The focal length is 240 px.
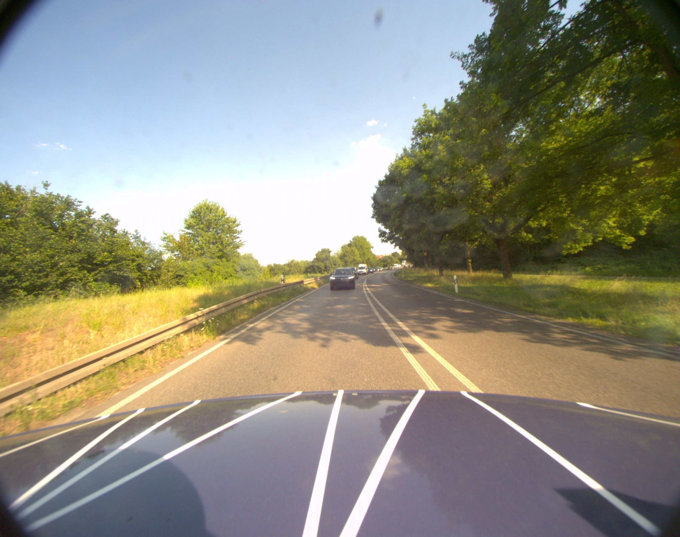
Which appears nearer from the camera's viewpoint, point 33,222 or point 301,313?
point 301,313

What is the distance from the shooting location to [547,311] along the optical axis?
829 cm

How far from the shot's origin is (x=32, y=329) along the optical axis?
484 centimetres

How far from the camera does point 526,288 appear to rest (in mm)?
12837

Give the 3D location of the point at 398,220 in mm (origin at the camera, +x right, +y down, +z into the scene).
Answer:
(4942, -4352, 20535)

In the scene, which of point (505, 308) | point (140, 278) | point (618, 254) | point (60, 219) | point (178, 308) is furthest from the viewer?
point (618, 254)

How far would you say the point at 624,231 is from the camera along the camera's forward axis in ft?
33.8

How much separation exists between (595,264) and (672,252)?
5577 millimetres

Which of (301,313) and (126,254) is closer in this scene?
(301,313)

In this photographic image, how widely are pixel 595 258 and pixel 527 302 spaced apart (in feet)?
89.9

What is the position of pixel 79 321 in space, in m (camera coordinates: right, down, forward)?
(-6.22, 1.20, 5.68)

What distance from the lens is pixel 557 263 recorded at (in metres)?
29.4

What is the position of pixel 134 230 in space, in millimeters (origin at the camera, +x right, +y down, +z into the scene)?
(-16126, -3139, 18627)

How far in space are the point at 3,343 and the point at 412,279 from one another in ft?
88.4

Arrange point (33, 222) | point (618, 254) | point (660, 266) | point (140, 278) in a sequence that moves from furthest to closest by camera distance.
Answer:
point (618, 254) > point (660, 266) > point (140, 278) > point (33, 222)

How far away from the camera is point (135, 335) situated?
18.1ft

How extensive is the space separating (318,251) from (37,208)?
60.4 meters

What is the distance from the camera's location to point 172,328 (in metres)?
6.29

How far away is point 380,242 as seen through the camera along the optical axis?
29.3 metres

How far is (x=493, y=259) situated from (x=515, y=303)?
3606 centimetres

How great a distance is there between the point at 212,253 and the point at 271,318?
21186 mm

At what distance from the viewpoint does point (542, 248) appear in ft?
104

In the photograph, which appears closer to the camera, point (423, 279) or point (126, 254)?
point (126, 254)
